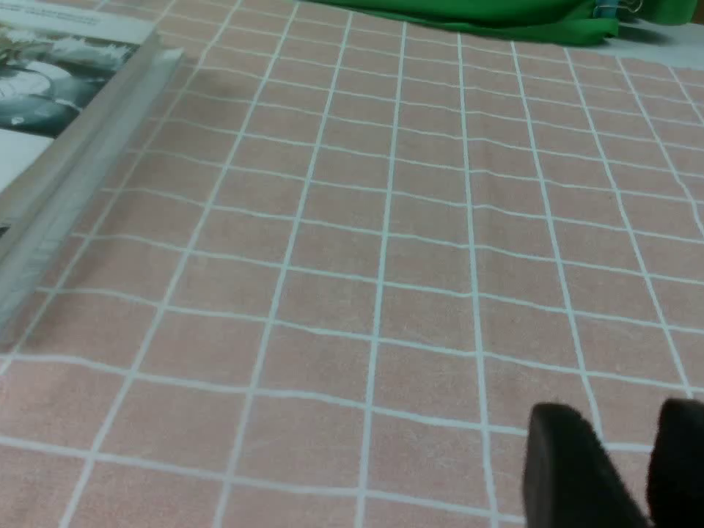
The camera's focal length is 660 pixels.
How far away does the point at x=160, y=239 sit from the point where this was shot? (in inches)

15.0 in

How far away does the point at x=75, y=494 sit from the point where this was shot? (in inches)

9.9 in

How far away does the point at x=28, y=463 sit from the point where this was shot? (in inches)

10.2 in

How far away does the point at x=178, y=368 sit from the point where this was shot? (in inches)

12.1 in

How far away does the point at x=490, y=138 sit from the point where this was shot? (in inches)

20.5 in

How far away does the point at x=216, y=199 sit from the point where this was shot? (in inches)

16.4 in

